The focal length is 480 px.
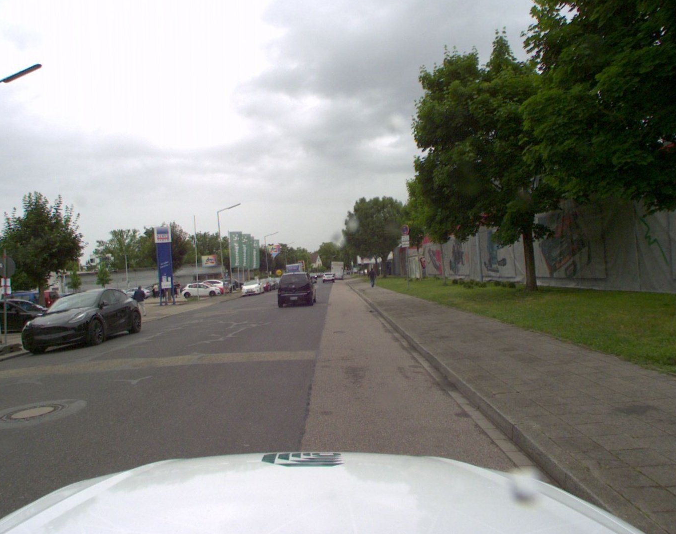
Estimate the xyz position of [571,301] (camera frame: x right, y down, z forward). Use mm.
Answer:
(6015, 887, 13254)

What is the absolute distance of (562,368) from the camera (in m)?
6.40

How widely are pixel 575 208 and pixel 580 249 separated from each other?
4.90 feet

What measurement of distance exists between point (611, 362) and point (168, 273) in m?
34.3

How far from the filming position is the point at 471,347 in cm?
849

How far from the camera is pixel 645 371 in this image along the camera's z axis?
5952mm

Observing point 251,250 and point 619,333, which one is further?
point 251,250

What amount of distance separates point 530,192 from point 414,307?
17.1 ft

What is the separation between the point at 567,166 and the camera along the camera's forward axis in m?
9.02

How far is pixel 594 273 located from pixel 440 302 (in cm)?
528

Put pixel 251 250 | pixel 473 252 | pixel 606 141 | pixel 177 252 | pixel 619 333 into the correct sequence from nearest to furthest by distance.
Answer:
1. pixel 619 333
2. pixel 606 141
3. pixel 473 252
4. pixel 177 252
5. pixel 251 250

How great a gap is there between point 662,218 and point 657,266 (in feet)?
4.44

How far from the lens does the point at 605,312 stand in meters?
10.4

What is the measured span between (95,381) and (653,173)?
31.5 feet

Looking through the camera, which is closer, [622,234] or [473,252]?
[622,234]

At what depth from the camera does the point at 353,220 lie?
62.1 metres

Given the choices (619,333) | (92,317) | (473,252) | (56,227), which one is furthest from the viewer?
(473,252)

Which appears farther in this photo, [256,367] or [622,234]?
[622,234]

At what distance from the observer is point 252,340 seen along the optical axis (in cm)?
1118

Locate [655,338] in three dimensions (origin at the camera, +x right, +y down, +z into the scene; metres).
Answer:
(4.54, 1.03, 7.45)

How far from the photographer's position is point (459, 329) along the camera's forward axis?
1069cm

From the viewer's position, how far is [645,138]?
936 cm

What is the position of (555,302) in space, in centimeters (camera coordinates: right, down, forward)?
(567, 93, 1341)
